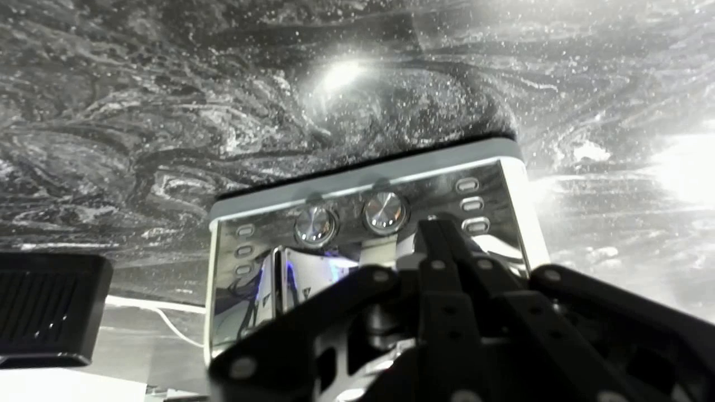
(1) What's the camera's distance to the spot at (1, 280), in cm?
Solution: 43.2 cm
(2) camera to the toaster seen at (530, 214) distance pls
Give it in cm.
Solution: 29.3 cm
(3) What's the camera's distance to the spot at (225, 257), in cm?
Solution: 33.9 cm
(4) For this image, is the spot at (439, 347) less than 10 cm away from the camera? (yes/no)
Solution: Yes
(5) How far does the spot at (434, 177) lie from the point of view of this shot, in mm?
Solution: 320 mm
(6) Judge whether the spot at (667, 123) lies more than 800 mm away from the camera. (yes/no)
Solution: No
